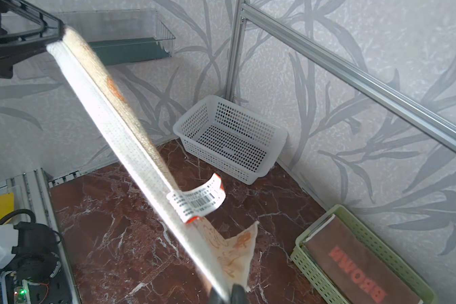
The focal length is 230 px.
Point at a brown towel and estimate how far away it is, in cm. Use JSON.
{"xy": [387, 303], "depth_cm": 53.4}
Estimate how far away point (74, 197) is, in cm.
68.6
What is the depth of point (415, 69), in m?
0.487
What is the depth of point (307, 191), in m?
0.827
